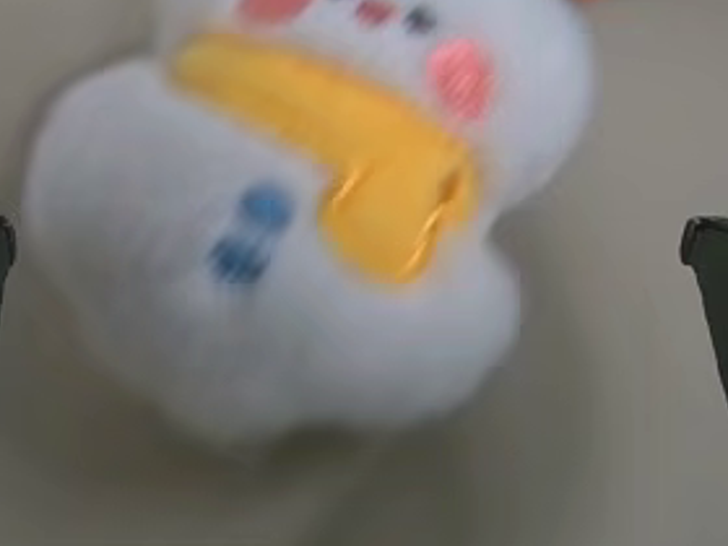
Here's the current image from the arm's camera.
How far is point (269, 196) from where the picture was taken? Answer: approx. 10.7 centimetres
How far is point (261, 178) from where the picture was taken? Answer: approx. 10.8 centimetres
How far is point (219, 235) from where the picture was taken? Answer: approx. 10.6 centimetres
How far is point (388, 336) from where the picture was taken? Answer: approx. 10.9 centimetres
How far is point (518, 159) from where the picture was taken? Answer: approx. 12.2 centimetres
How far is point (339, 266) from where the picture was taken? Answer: approx. 10.7 centimetres
